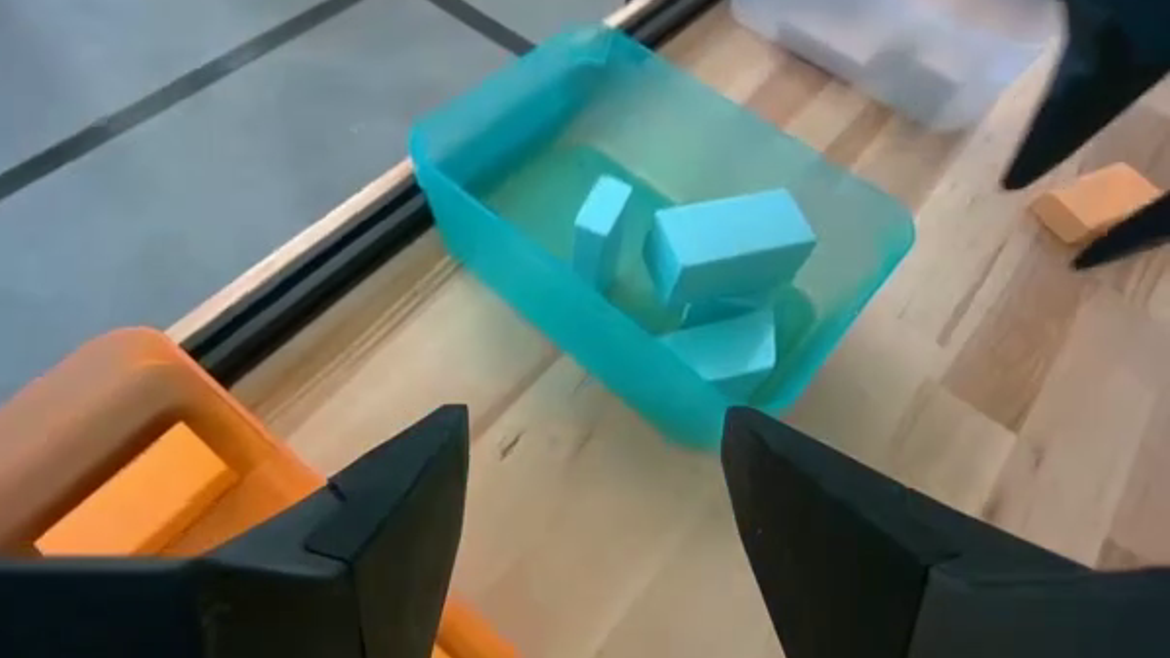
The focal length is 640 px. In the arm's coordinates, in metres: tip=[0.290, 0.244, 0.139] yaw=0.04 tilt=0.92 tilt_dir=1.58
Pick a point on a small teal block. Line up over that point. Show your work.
Small teal block: at (729, 245)
Going straight down, the gripper lands at: (561, 596)
Error right in the picture ≈ 0.064 m
Error up in the picture ≈ 0.119 m
Picture right, in the arm's axes = (cos(yaw), sin(yaw)) = (cos(0.04), sin(0.04)) = (0.999, 0.040)
Picture up, in the arm's axes = (-sin(yaw), cos(yaw)) = (-0.040, 0.999)
Move = error right · picture right + error up · picture up = 0.064 · (0.999, 0.040) + 0.119 · (-0.040, 0.999) = (0.059, 0.121) m
Goal = tip + move = (0.290, 0.244) + (0.059, 0.121) = (0.349, 0.365) m
Length of the move = √(0.059² + 0.121²) = 0.135 m
Lined up already (within 0.02 m)? 0.135 ≥ 0.02, so no
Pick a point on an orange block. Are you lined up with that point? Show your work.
Orange block: at (143, 506)
Going straight down, the gripper lands at: (561, 596)
Error right in the picture ≈ -0.152 m
Error up in the picture ≈ 0.024 m
Picture right, in the arm's axes = (cos(yaw), sin(yaw)) = (cos(0.04), sin(0.04)) = (0.999, 0.040)
Picture up, in the arm's axes = (-sin(yaw), cos(yaw)) = (-0.040, 0.999)
Move = error right · picture right + error up · picture up = -0.152 · (0.999, 0.040) + 0.024 · (-0.040, 0.999) = (-0.153, 0.018) m
Goal = tip + move = (0.290, 0.244) + (-0.153, 0.018) = (0.137, 0.262) m
Length of the move = √((-0.153)² + 0.018²) = 0.154 m
Lined up (within 0.02 m)? 0.154 ≥ 0.02, so no
